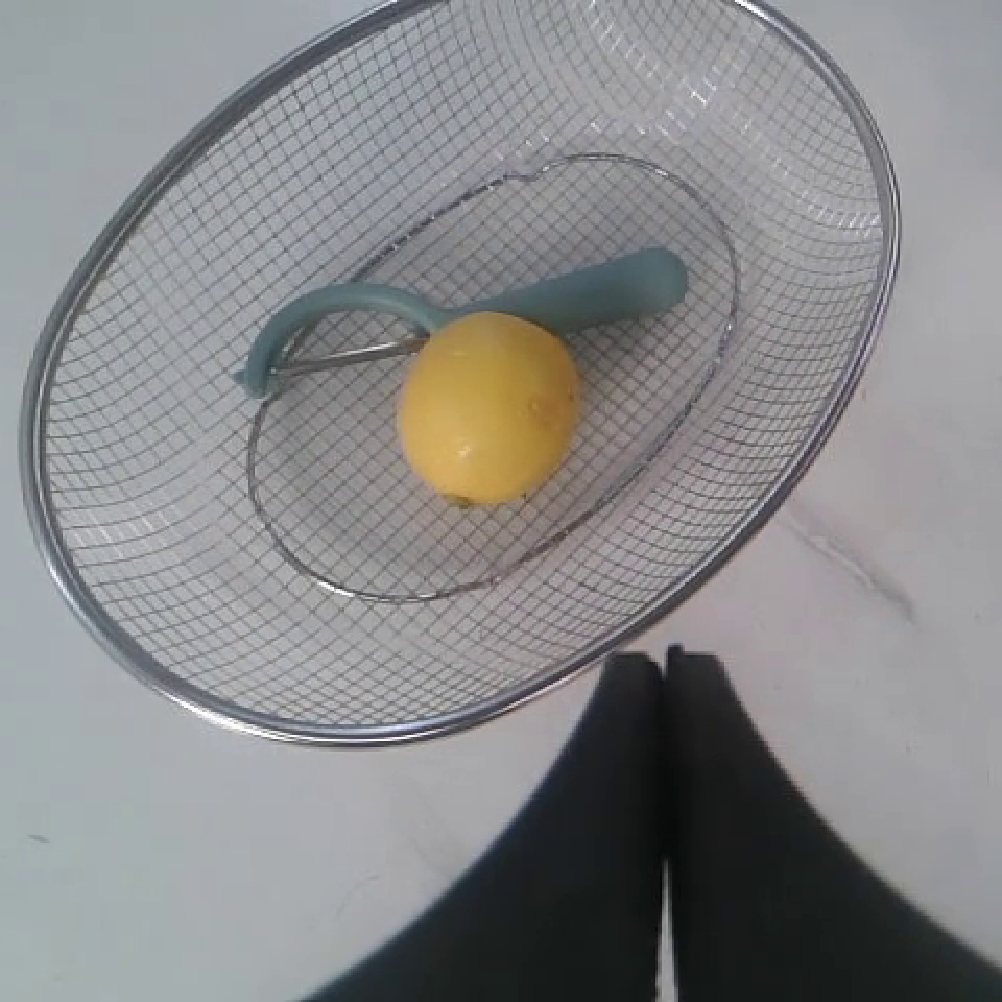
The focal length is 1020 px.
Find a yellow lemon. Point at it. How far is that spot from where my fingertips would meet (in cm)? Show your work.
Where the fingertips would meet: at (663, 728), depth ≈ 12.0 cm
Yellow lemon: at (491, 395), depth ≈ 31.6 cm
Ahead = object depth - fingertip depth = 31.6 - 12.0 = 19.6 cm
Right of the fingertips ≈ -5.0 cm
Down from the fingertips ≈ -5.0 cm
Distance = √(ahead² + right² + down²) = √(19.6² + (-5.0)² + (-5.0)²) = 20.8 cm
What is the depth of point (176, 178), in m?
0.319
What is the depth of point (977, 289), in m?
0.427
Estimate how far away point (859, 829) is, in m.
0.351
